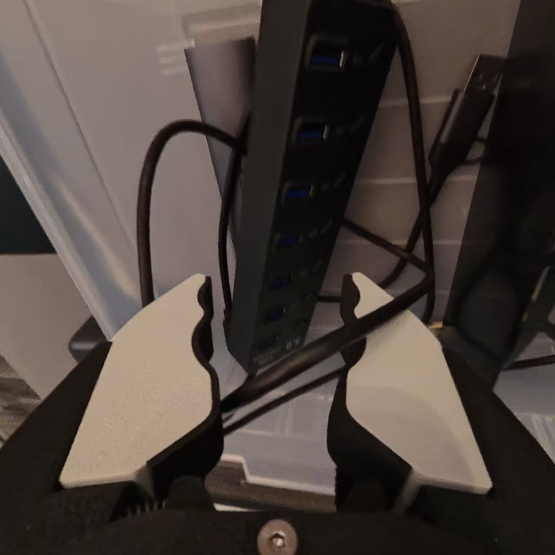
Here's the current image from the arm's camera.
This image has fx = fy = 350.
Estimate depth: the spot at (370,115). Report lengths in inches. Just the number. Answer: 5.6
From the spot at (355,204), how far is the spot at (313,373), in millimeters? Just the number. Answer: 106
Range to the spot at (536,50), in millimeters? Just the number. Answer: 113
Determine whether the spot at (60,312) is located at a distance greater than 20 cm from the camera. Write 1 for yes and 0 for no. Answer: 1
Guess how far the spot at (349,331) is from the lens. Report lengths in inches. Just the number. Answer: 3.6
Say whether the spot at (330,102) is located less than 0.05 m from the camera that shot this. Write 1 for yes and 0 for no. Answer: 0
